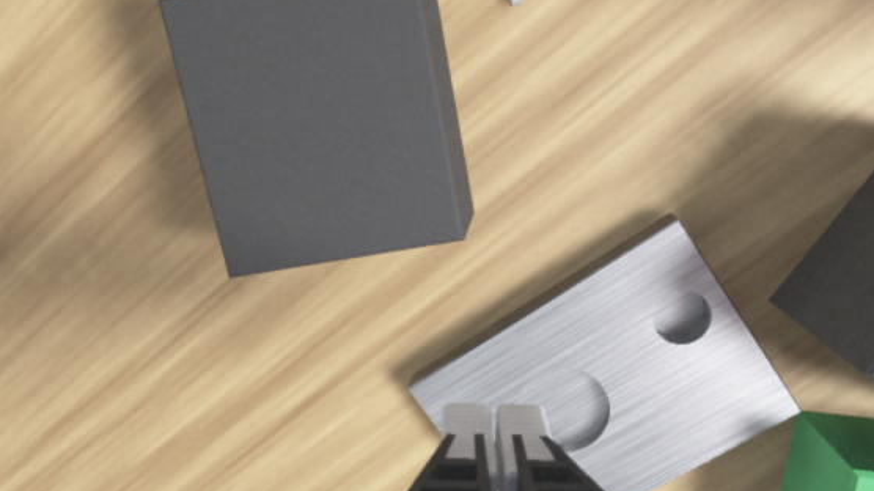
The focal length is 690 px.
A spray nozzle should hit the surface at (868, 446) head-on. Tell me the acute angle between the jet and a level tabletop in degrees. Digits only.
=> 0
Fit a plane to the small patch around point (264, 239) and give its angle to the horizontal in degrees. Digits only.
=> 0
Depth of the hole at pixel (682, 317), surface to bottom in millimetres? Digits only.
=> 8
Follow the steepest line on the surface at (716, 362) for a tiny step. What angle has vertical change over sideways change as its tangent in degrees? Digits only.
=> 0
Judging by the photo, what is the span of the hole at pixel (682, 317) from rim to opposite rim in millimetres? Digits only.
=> 15
